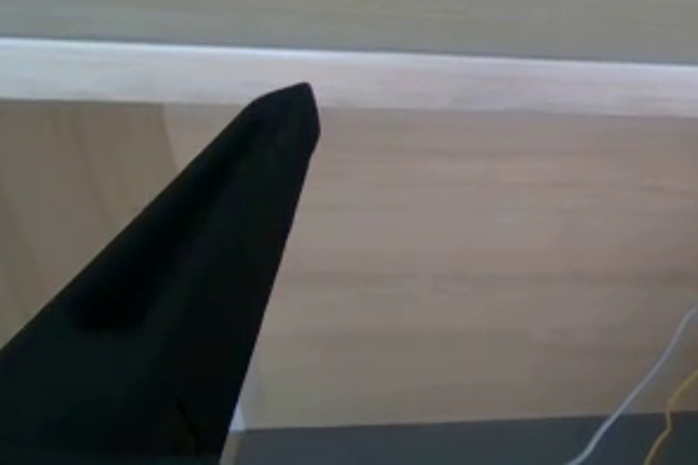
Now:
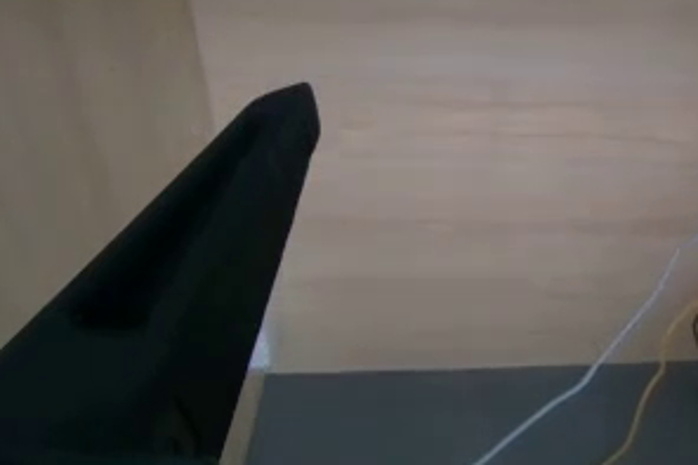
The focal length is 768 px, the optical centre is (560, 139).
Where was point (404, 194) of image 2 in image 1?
[390, 249]
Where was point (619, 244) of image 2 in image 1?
[624, 297]
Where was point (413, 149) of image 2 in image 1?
[399, 203]
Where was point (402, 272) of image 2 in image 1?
[388, 328]
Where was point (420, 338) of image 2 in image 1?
[410, 393]
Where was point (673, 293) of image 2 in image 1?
[682, 346]
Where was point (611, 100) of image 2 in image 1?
[618, 150]
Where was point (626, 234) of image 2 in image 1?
[632, 287]
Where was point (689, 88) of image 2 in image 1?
out of view
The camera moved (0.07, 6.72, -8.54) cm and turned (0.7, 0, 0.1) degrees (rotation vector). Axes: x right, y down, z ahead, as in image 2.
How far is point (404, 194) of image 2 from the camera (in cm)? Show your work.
Match in image 1: (390, 249)
Lens distortion: small
With the camera's turn undone = (390, 249) rotated by (-0.7, 0, -0.1) degrees = (390, 259)
Shift in y = 259 - 194 = 65 px
Pixels from centre = 259 - 139 = 120 px
Depth = (focal length · move down - pixels from centre · move ahead) / shift = (768 · 6.72 - 120 · (-8.54)) / 65 = (5160.96 - (-1024.8)) / 65 = 6185.76 / 65 = 95.2 cm
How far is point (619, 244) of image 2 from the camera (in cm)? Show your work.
Match in image 1: (624, 297)
Lens distortion: small
With the camera's turn undone = (624, 297) rotated by (-0.7, 0, -0.1) degrees = (624, 307)
Shift in y = 307 - 244 = 63 px
Pixels from centre = 307 - 139 = 168 px
Depth = (focal length · move down - pixels from centre · move ahead) / shift = (768 · 6.72 - 168 · (-8.54)) / 63 = (5160.96 - (-1434.72)) / 63 = 6595.68 / 63 = 104.7 cm
